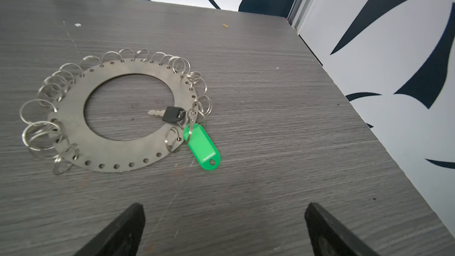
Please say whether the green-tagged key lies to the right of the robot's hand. No
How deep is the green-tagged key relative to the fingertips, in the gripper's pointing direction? 2.5 in
